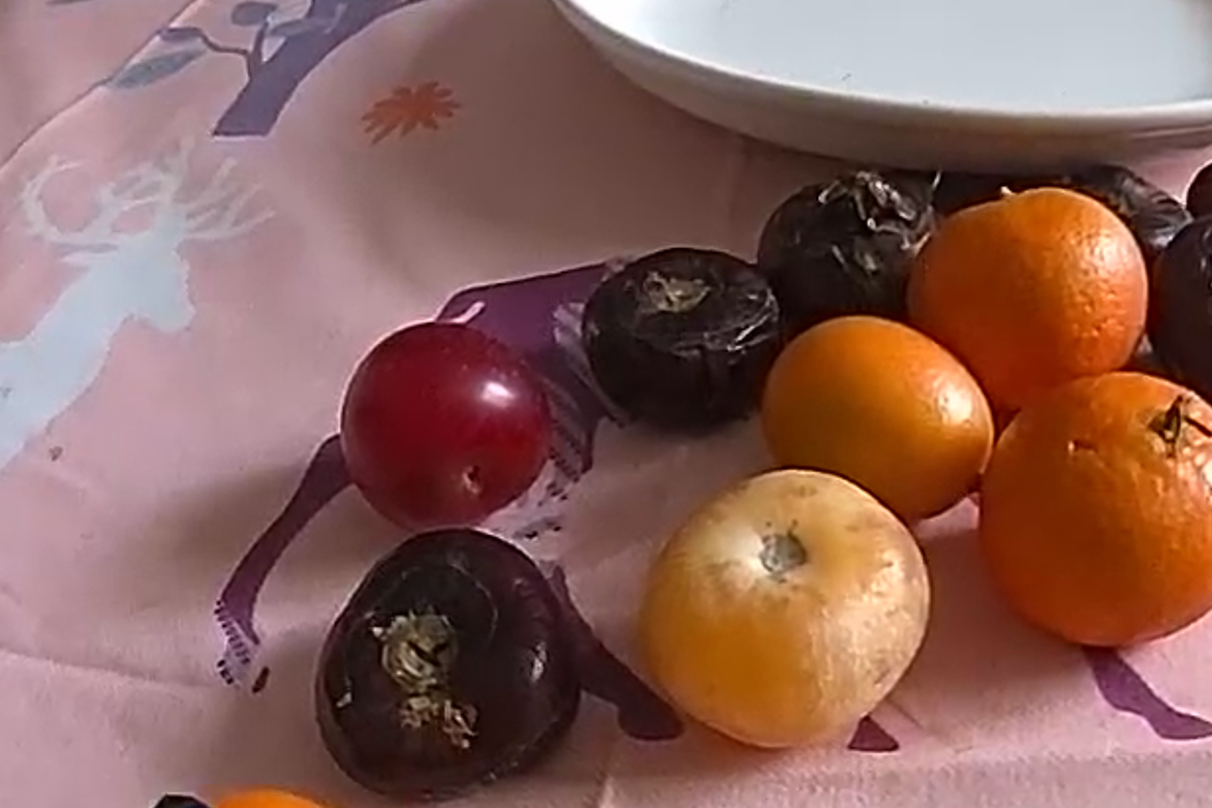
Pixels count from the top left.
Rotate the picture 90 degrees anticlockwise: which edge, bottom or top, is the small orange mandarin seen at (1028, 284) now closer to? top
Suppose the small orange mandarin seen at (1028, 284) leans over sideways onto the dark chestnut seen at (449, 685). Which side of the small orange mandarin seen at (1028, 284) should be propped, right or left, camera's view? left
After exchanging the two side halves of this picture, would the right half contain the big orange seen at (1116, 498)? no
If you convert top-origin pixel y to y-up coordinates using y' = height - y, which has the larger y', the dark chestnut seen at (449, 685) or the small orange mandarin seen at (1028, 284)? the small orange mandarin
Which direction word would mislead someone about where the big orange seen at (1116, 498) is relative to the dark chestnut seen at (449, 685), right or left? left
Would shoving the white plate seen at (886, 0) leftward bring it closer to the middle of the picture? yes
